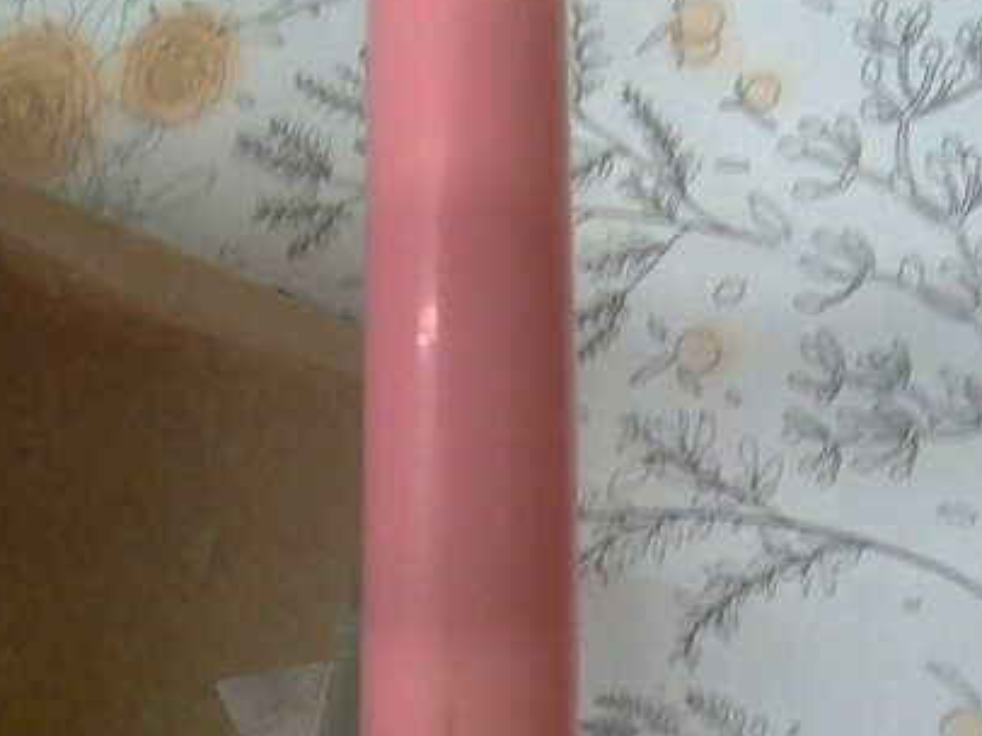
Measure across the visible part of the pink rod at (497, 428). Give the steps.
Real size ≈ 1.3 cm
Edges: (366, 428), (574, 428)
Apparent size = 574 − 366 = 208 px
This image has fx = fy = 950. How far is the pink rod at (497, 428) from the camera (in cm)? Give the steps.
Distance from the camera = focal length × real size ÷ apparent size = 950 × 1.3 ÷ 208 = 5.9 cm
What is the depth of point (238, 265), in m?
0.220
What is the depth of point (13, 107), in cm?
23.6
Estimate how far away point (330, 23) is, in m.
0.217
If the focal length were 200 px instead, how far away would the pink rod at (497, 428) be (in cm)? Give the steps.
Distance from the camera = focal length × real size ÷ apparent size = 200 × 1.3 ÷ 208 = 1.2 cm
